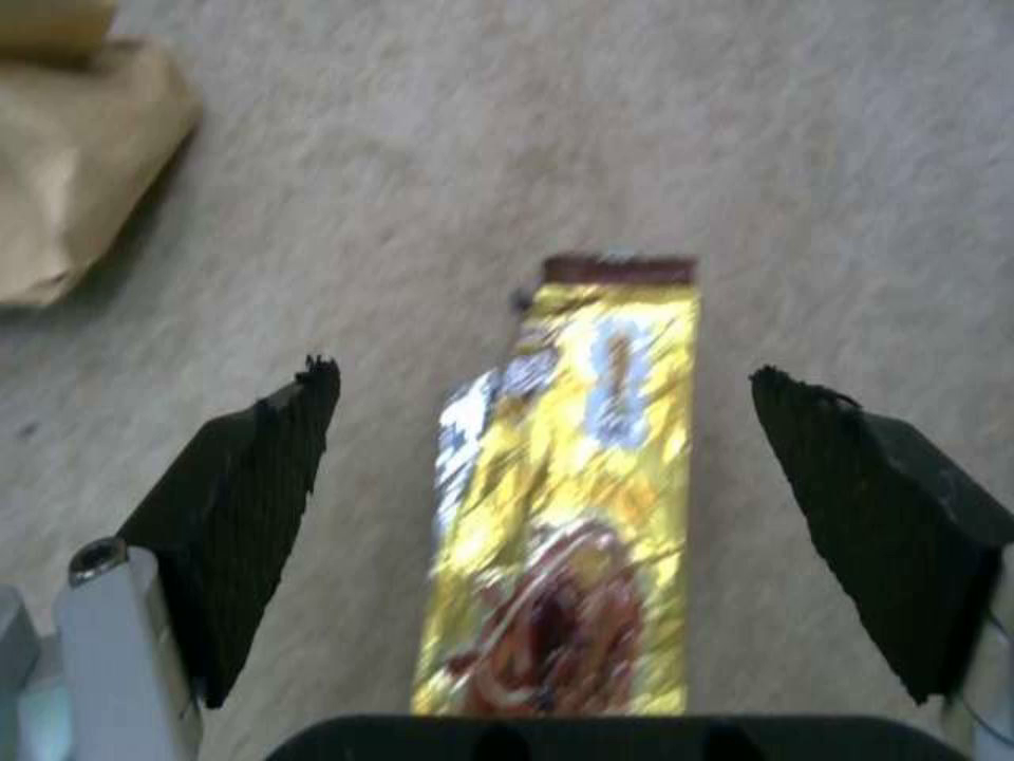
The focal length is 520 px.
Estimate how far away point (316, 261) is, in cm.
19.0
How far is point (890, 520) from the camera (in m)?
0.08
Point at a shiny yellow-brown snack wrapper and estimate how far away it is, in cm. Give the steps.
Pixel: (586, 437)
Edge pixels: (468, 483), (687, 490)
Span in the image = sqrt((687 - 468)^2 + (490 - 483)^2) = 219 px
Actual span ≈ 6.5 cm
Distance from the camera = focal length * actual span / span in the image = 520 * 6.5 / 219 = 15.4 cm
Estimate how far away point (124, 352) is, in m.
0.18
